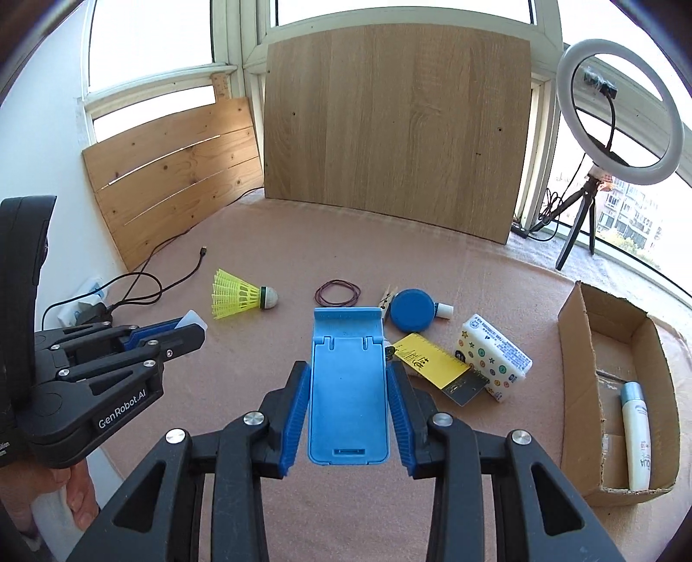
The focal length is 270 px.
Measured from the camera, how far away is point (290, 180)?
1.830ft

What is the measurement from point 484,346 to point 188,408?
0.289 m

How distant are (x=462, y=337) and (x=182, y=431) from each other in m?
0.227

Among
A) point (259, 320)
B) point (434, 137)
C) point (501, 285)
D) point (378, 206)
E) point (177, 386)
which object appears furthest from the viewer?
point (378, 206)

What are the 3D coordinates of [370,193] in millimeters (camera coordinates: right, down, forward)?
(46, -210, 497)

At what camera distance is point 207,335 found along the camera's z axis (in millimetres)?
292

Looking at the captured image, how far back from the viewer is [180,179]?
0.454 metres

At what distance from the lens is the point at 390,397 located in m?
0.106

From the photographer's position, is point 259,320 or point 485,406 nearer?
point 485,406

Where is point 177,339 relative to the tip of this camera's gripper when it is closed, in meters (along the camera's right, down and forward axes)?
(-0.112, -0.010, 0.019)

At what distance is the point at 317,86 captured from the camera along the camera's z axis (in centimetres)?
41.6

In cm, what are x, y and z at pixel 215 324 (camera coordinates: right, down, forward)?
(-16.5, 3.1, 30.6)

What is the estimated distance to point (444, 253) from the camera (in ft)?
1.311

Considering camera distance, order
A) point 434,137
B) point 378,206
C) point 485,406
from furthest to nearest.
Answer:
point 378,206
point 434,137
point 485,406

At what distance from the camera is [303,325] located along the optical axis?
30.1cm

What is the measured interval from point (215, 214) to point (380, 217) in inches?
15.44

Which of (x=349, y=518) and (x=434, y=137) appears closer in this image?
(x=349, y=518)

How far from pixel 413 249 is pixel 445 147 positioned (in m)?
0.199

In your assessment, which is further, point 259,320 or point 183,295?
point 183,295

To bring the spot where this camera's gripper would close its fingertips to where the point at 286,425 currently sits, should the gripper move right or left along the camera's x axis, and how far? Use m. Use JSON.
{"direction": "left", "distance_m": 0.020}

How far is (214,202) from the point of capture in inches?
22.12

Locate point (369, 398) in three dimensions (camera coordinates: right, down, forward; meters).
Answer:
(0.010, 0.044, 0.113)

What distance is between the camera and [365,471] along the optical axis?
18.2 centimetres

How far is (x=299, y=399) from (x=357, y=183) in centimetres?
48.7

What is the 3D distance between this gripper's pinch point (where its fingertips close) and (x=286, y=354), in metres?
0.158

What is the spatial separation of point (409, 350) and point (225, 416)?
7.42 inches

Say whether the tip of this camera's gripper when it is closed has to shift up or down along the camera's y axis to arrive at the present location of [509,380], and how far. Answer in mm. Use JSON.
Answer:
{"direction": "down", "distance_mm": 32}
